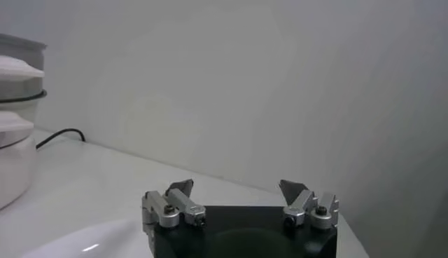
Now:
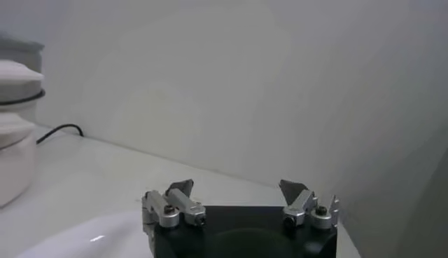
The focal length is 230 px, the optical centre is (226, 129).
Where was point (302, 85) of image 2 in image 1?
[308, 87]
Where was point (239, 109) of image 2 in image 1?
[243, 112]
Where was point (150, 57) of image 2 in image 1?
[153, 61]
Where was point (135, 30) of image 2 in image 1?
[138, 34]
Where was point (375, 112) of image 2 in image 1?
[383, 115]
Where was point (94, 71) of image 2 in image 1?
[96, 74]
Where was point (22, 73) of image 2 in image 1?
[21, 69]
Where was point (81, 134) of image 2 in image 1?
[83, 140]
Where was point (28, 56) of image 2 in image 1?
[29, 54]
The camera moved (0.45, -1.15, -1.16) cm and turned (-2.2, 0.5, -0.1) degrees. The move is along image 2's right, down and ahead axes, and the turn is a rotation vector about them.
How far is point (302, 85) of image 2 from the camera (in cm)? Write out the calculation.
Match in image 1: (308, 87)
Lens distortion: small
With the camera's turn undone = (308, 87) rotated by (2.2, -0.5, 0.1) degrees = (306, 78)
Disparity in y = 78 − 85 = -7 px, too small to triangulate
Depth by eye ≈ 48.5 cm
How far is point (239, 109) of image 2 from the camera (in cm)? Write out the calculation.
Match in image 1: (243, 112)
Lens distortion: small
With the camera's turn undone = (243, 112) rotated by (2.2, -0.5, 0.1) degrees = (241, 103)
Disparity in y = 103 − 109 = -6 px, too small to triangulate
Depth by eye ≈ 51.9 cm
